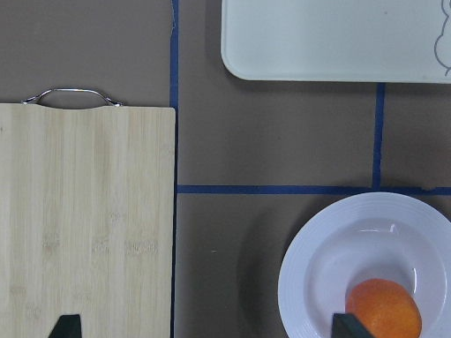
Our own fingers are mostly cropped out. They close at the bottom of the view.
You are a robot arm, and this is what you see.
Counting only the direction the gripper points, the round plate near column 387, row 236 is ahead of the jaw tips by 0.311 m.
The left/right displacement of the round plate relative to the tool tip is 0.239 m right.
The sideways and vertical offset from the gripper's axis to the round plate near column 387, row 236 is 0.239 m right and 0.044 m down.
